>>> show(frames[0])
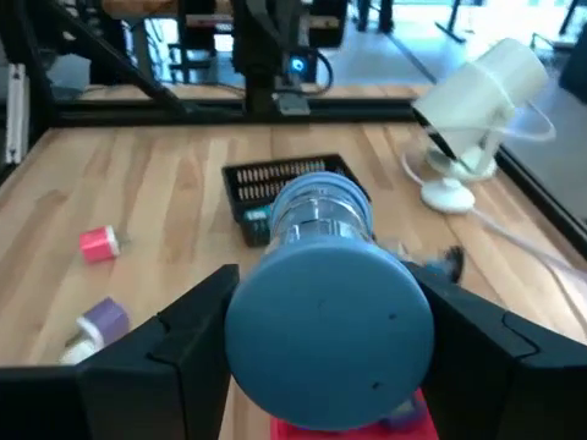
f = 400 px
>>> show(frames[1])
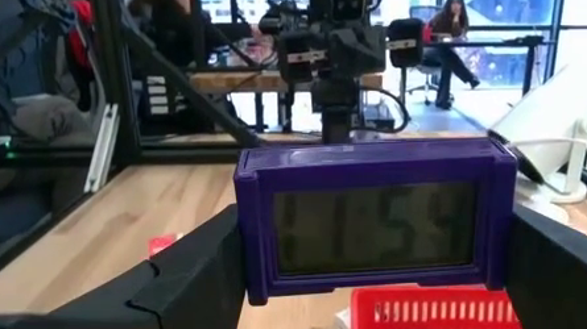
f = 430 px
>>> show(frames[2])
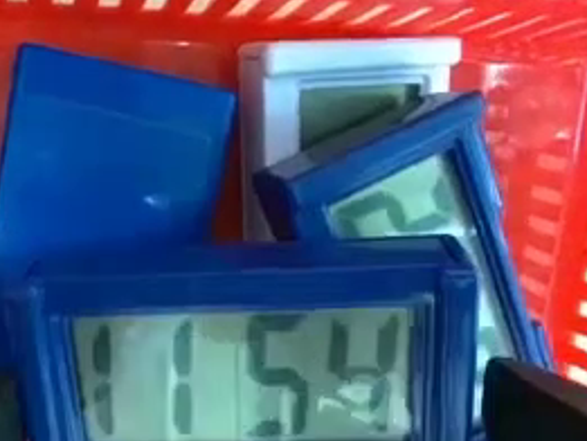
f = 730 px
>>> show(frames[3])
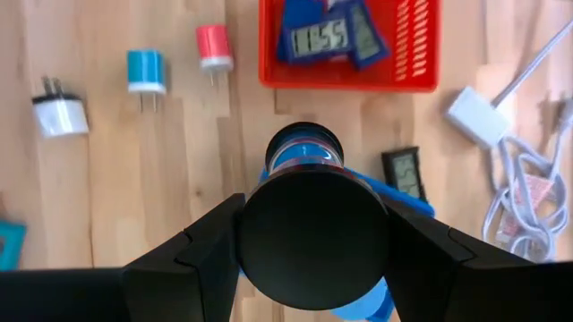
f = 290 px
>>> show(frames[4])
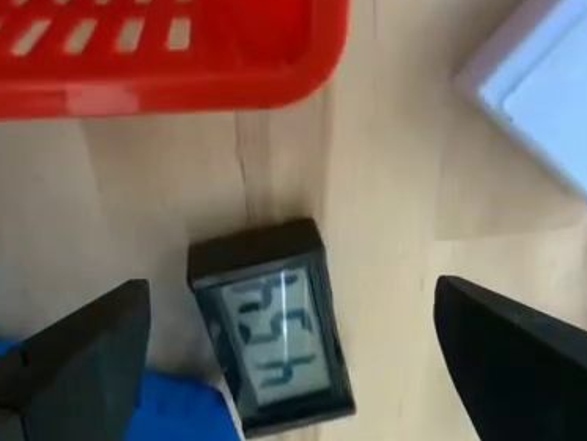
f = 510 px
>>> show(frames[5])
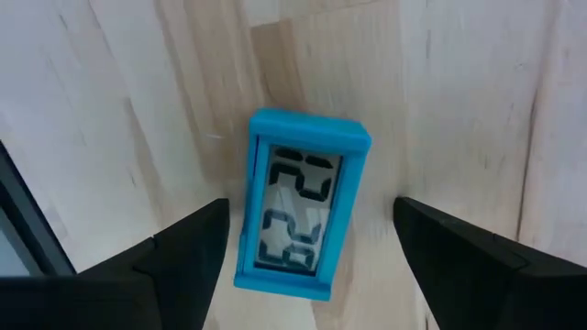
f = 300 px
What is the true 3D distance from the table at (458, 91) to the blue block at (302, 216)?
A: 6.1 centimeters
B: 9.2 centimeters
A
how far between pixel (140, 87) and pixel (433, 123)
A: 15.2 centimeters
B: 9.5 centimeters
B
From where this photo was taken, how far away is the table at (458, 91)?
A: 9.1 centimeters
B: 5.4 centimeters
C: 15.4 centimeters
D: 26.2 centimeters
A
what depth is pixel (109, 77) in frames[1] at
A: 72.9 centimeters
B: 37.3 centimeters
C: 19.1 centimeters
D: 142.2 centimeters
A
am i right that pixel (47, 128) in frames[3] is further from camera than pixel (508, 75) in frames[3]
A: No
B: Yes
A
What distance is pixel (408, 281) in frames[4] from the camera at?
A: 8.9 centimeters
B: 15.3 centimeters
B
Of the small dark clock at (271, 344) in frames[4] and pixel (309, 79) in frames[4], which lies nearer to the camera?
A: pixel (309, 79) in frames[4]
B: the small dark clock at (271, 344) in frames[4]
A
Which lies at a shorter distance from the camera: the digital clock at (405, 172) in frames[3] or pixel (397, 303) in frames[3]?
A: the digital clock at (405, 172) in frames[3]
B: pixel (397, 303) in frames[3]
B
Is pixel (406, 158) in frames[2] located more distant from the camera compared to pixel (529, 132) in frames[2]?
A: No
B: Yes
A
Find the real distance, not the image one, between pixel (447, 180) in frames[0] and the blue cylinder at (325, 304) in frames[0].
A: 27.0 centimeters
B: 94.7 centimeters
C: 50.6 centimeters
C
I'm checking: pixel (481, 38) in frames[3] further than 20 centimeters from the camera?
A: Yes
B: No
A
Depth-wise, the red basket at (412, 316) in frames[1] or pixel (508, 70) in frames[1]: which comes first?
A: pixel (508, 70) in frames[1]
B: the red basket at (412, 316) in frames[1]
B
